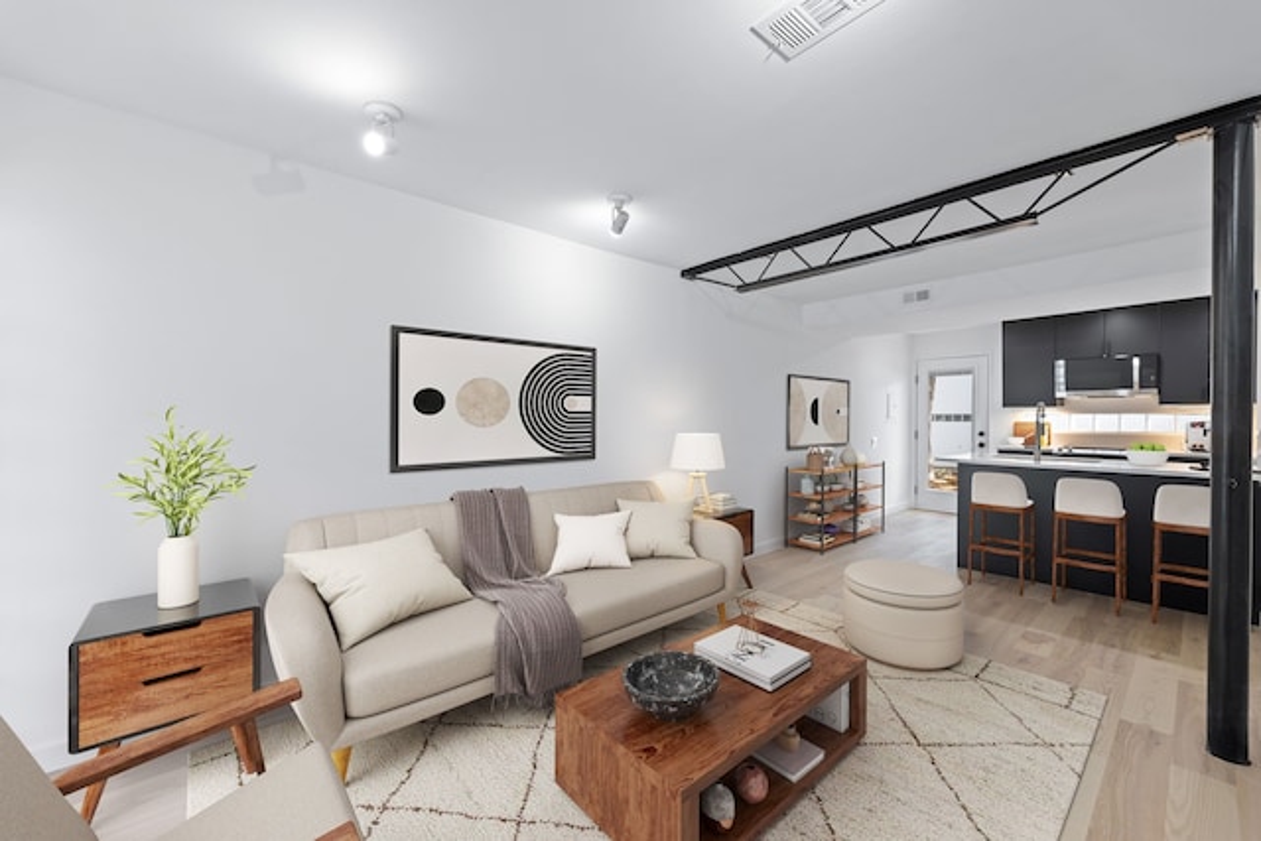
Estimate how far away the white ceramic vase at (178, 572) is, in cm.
212.1
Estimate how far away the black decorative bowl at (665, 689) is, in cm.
186.9
